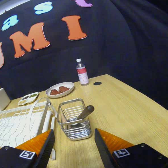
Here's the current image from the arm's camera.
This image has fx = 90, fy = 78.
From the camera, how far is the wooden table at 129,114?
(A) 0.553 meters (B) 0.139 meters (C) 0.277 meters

(C) 0.277 meters

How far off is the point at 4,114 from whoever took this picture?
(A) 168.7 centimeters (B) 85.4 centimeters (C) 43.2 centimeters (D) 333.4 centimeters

(C) 43.2 centimeters

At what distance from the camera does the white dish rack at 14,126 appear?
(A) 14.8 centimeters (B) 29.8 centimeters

(B) 29.8 centimeters

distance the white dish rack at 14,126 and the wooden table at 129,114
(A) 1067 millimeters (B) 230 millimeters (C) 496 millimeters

(C) 496 millimeters

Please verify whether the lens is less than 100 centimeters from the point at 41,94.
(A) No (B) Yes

(B) Yes

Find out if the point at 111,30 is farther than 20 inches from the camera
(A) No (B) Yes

(B) Yes

